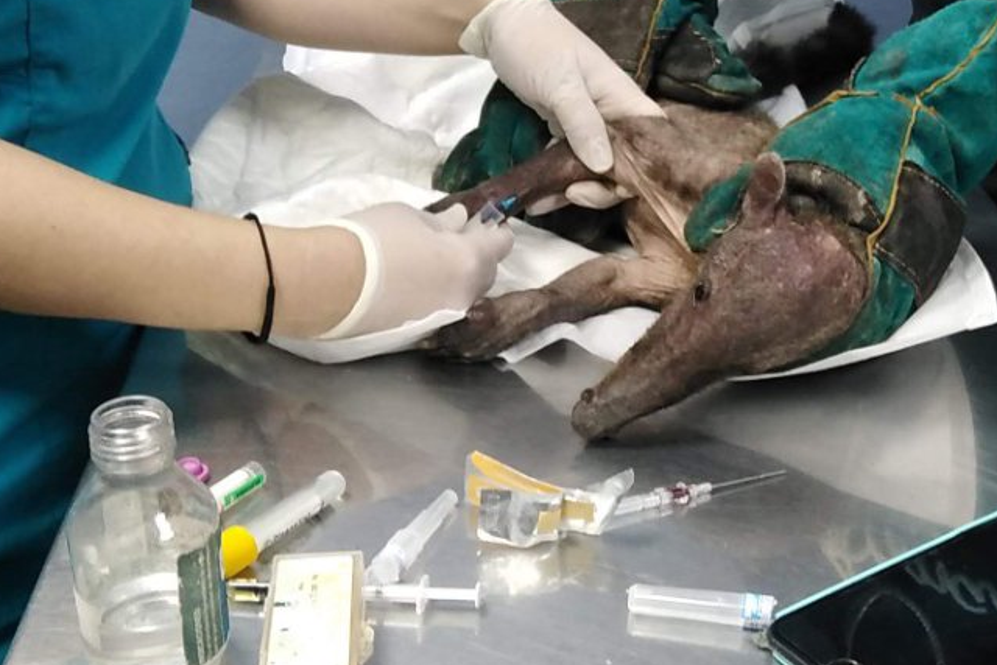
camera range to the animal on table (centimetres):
100.0
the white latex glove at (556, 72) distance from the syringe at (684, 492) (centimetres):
35.3
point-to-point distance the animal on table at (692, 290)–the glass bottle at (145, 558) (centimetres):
31.7
